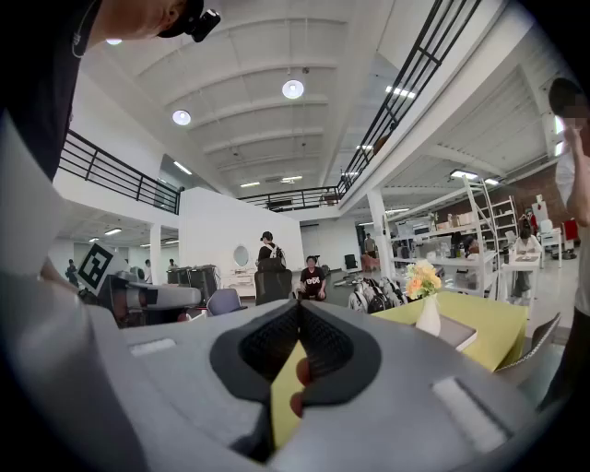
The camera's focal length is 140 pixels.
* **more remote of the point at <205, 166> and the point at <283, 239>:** point at <205, 166>
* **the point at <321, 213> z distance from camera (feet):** 18.3
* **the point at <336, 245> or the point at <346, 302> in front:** point at <346, 302>
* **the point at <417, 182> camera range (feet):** 10.7
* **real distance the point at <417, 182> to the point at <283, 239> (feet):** 14.2
